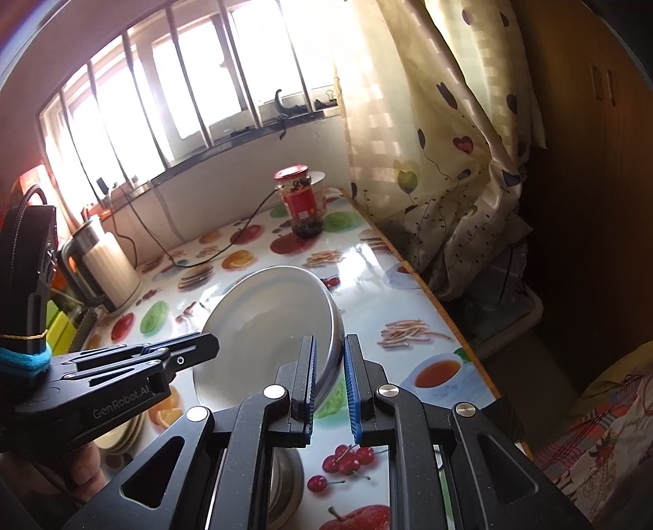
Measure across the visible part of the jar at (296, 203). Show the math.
Physical span: about 5.6 cm
Edge pixels: (286, 206), (315, 198)
Span in the image = sqrt((315 - 286)^2 + (206 - 198)^2) = 30 px
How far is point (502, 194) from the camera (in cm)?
39.0
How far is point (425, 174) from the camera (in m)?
0.458
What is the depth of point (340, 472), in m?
0.175
